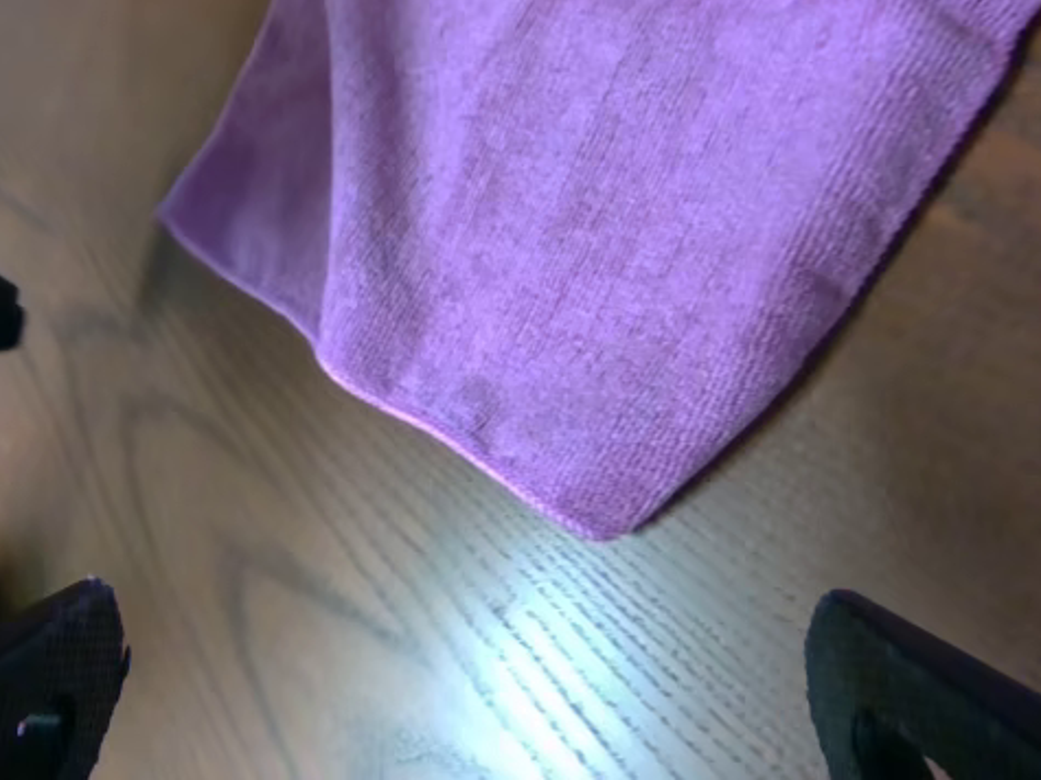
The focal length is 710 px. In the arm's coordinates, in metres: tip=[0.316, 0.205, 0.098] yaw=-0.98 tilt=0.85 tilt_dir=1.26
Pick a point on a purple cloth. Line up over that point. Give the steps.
Purple cloth: pixel (559, 196)
Spot straight below the gripper: (702, 588)
Gap right in the image ≈ -0.036 m
Gap up in the image ≈ 0.117 m
Image right, in the arm's axes = (cos(yaw), sin(yaw)) = (cos(-0.98), sin(-0.98)) = (0.557, -0.830)
Image up, in the arm's axes = (-sin(yaw), cos(yaw)) = (0.830, 0.557)
Move = gap right × image right + gap up × image up = -0.036 × (0.557, -0.830) + 0.117 × (0.830, 0.557) = (0.077, 0.095) m
Target = tip + move = (0.316, 0.205) + (0.077, 0.095) = (0.393, 0.300) m
Length of the move = √(0.077² + 0.095²) = 0.122 m
Lined up before moving (within 0.02 m)? 0.122 ≥ 0.02, so no
